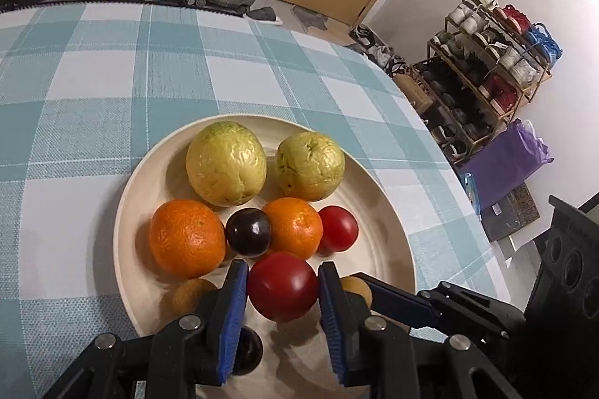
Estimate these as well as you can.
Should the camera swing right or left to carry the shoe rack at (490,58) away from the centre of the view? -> Left.
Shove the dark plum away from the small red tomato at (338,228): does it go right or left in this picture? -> Left.
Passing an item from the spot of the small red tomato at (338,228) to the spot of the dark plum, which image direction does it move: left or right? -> Left.
